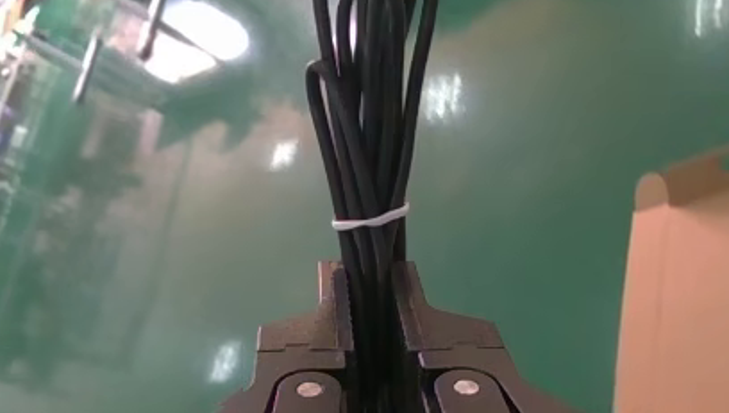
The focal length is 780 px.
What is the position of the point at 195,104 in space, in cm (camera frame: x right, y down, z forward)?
(-73.8, -43.8, 339.1)

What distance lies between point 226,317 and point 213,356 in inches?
5.45

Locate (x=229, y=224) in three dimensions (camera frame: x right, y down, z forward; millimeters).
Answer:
(-489, 68, 2788)

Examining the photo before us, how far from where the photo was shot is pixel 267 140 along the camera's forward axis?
9.291ft

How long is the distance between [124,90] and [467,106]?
8.300 feet

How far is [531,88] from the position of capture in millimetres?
1955

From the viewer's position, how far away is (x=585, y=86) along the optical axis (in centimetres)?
181.6

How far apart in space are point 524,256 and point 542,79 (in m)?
0.46

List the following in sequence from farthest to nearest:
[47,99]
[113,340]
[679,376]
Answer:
[47,99], [113,340], [679,376]

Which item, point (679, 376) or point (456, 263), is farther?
point (456, 263)

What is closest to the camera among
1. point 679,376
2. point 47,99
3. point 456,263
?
point 679,376

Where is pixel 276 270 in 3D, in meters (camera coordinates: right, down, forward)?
(-0.286, 0.209, 2.471)

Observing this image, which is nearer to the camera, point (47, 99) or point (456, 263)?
point (456, 263)

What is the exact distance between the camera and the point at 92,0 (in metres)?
5.09

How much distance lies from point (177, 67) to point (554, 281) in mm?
2512

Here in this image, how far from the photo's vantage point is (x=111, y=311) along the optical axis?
3.23m

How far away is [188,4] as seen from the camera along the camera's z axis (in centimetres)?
389.8

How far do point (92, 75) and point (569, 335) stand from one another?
3736mm

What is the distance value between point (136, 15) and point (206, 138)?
1.58 metres

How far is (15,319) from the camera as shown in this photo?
4053 mm

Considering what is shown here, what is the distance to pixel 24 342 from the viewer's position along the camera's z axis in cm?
385.3

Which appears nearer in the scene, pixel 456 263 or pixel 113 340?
pixel 456 263

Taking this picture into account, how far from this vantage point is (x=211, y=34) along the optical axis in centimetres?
354.5
